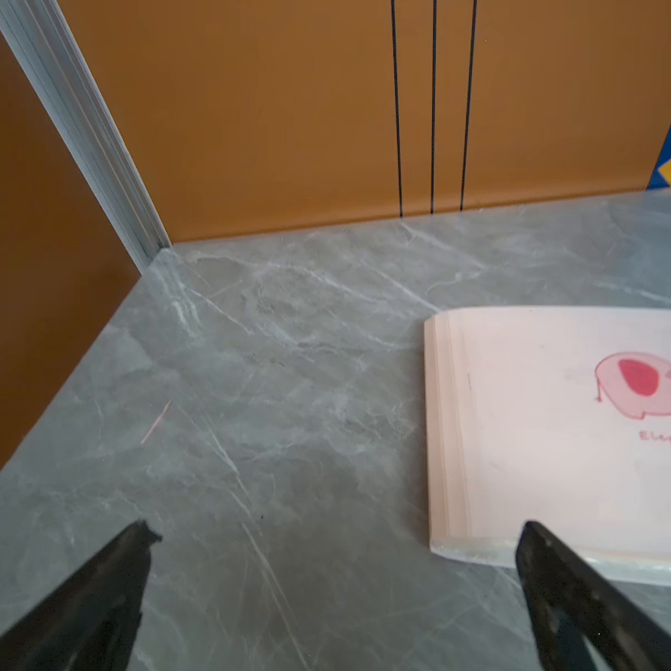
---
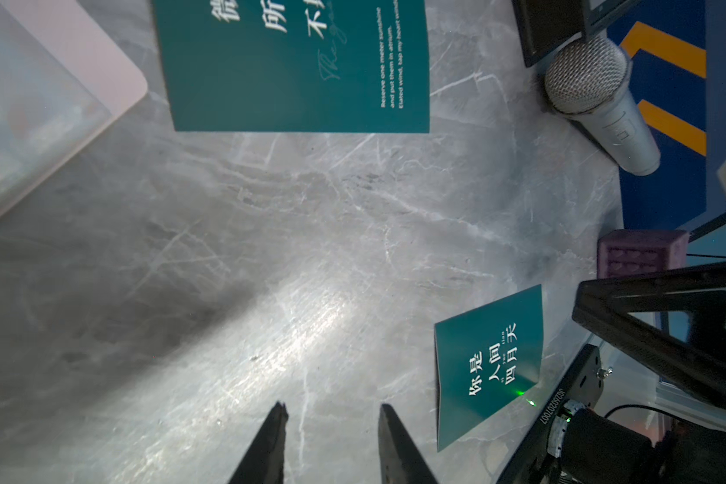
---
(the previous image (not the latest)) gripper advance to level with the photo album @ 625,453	0.080 meters
